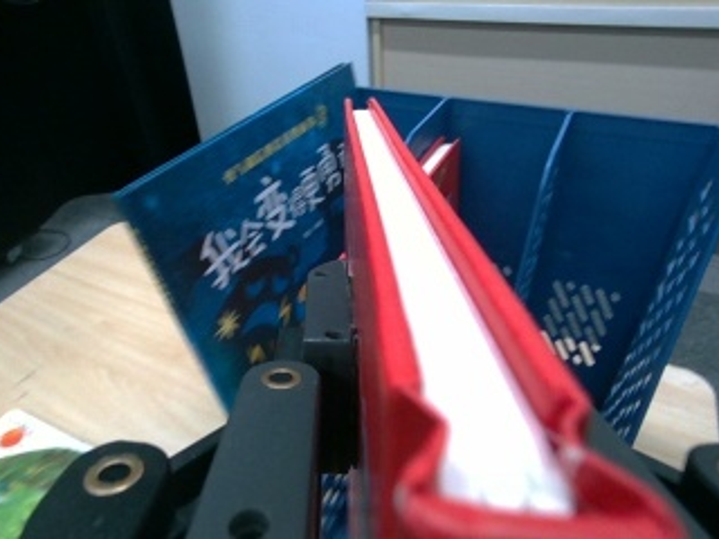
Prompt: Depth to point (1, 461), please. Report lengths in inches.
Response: 16.7 in

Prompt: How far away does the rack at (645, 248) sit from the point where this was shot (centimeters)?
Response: 34.9 cm

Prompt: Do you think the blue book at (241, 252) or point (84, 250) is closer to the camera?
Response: the blue book at (241, 252)

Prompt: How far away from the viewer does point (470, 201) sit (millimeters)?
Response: 387 mm

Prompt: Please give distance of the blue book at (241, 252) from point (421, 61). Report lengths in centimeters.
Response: 132.4 cm

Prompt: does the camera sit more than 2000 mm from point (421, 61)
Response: no

